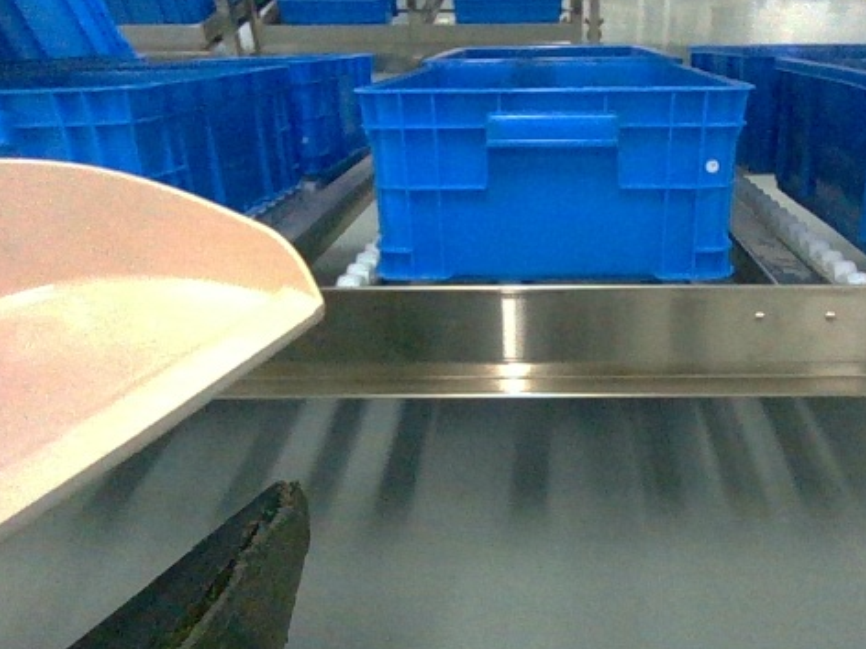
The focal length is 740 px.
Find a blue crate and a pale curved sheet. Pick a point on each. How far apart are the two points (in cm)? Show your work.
Blue crate: pixel (525, 167), depth ≈ 58.5 cm
Pale curved sheet: pixel (105, 296), depth ≈ 31.6 cm
Offset across the image ≈ 21.6 cm
Depth offset = 58.5 − 31.6 = 26.9 cm
Straight-line distance = √(offset across the image² + depth offset²) = √(21.6² + 26.9²) = 34.5 cm
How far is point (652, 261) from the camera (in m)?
0.620
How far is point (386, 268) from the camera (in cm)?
62.4
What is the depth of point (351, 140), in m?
1.189
